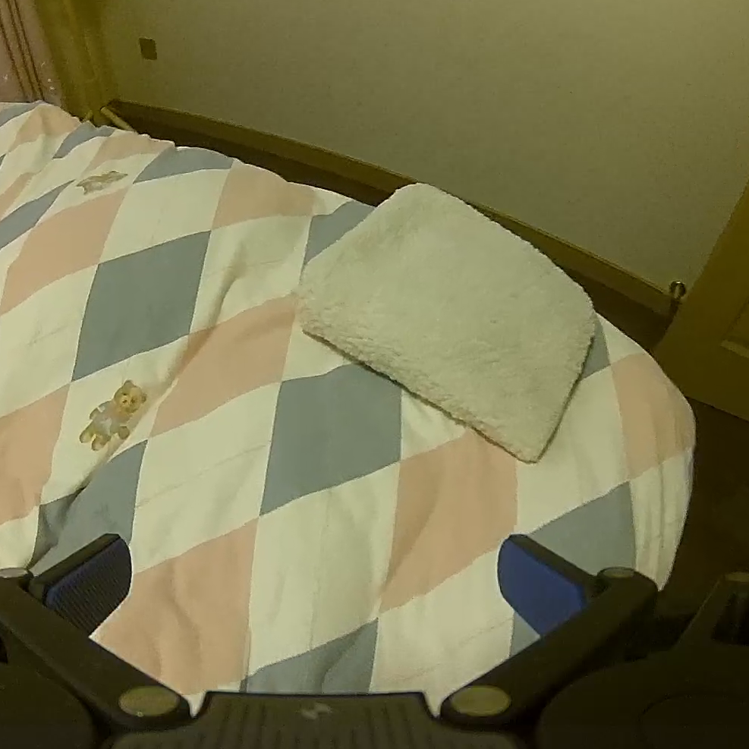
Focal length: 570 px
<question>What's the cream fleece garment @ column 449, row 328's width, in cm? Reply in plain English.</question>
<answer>From the image, the width of the cream fleece garment @ column 449, row 328 is estimated at 29.3 cm.</answer>
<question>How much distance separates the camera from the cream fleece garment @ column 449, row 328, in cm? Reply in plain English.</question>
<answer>The distance from the camera to the cream fleece garment @ column 449, row 328 comes out to 53.5 cm.</answer>
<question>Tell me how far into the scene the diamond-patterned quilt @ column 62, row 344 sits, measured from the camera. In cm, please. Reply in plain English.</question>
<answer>Looking through the camera, the diamond-patterned quilt @ column 62, row 344 is about 59.1 cm away.</answer>
